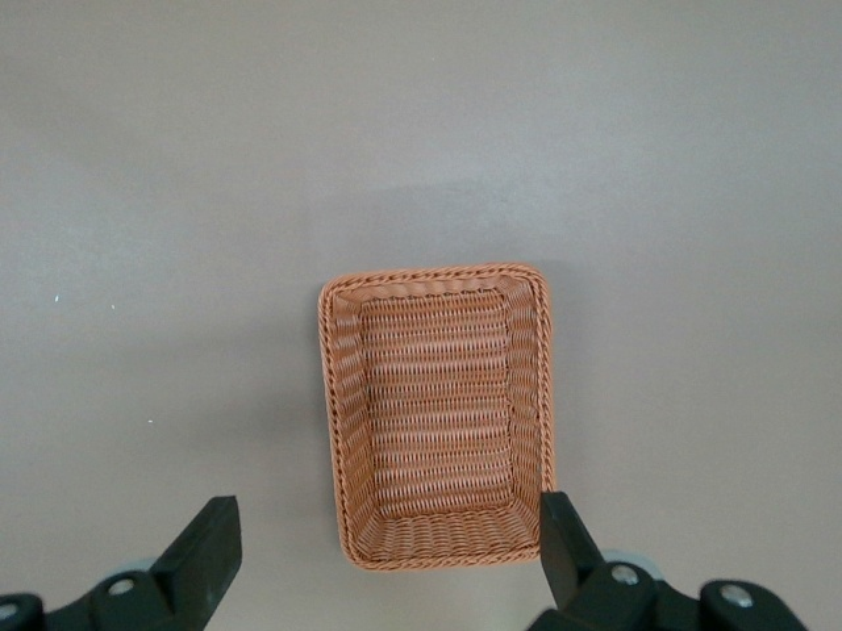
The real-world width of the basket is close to 23.8 centimeters.
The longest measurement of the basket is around 33.5 centimeters.
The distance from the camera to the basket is 59.8 centimeters.
